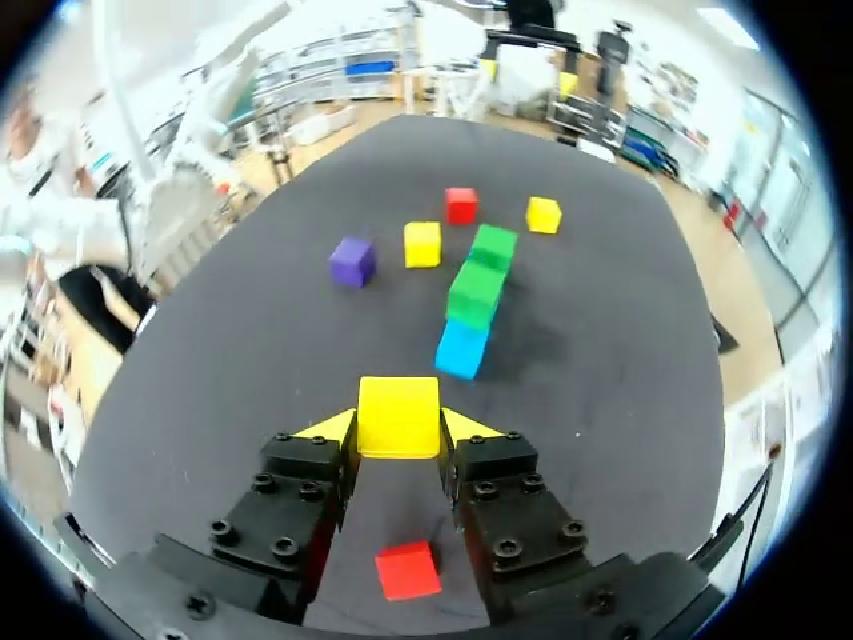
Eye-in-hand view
Q: The yellow cube less wide than 2 cm?
A: No
